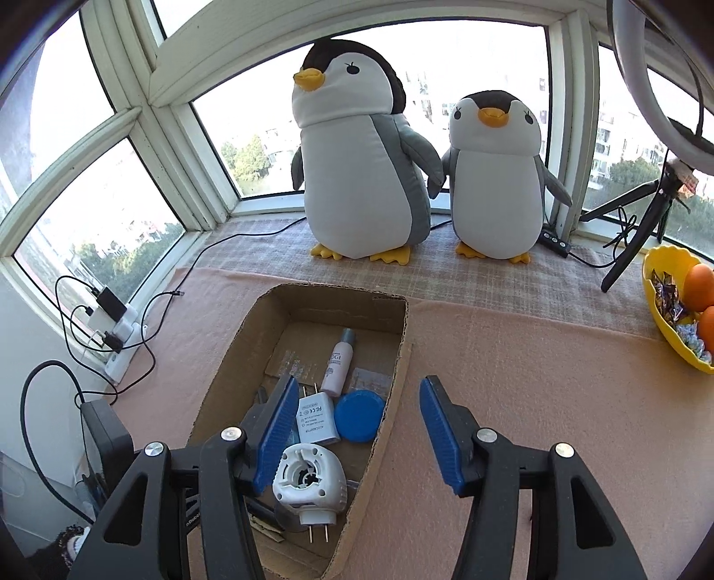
Query: Pixel (338, 434) — depth, in cm? Just the number.
Result: 23.5
Query: Pixel (233, 453) — depth, in cm? Just the number.
Result: 6.7
Query: Pixel (451, 274) — depth, in cm? Just the number.
Result: 33.9
Query: Pixel (136, 354) — depth, in cm? Just the number.
Result: 39.9
